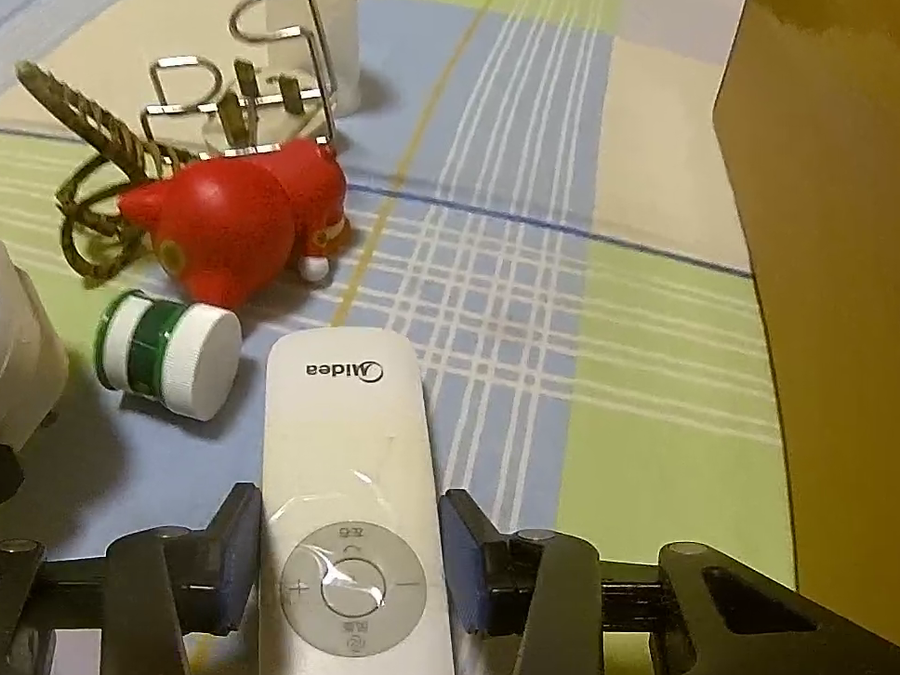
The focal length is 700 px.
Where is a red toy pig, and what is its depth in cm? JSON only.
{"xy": [225, 220], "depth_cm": 20.1}
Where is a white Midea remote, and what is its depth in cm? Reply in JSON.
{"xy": [354, 619], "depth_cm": 12.6}
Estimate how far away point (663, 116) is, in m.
0.301
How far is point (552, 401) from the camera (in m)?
0.202
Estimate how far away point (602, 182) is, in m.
0.267
